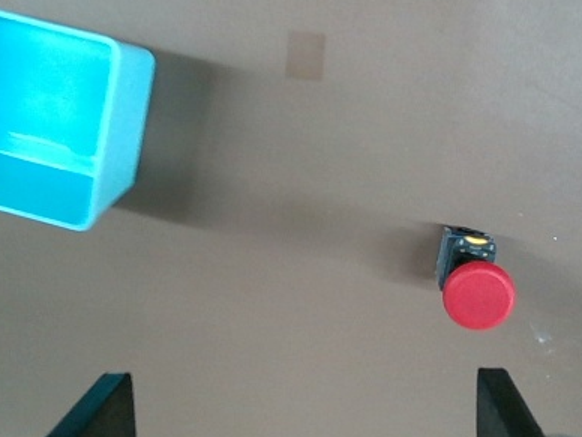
Does the red button fit in 54 millimeters of space side to side?
Answer:
Yep.
Checking: how far is the red button from my camera right now, in mm? Just the number.
Answer:
309
